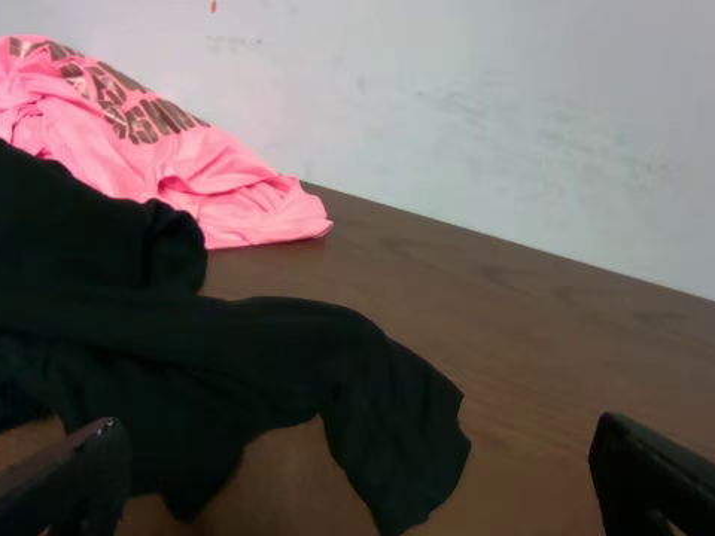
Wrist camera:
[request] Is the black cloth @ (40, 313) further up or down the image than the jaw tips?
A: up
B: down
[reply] A
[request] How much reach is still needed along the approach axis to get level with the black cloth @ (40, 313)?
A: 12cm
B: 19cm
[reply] A
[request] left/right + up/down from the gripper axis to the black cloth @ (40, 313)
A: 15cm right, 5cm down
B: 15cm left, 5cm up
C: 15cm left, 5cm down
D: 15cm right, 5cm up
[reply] C
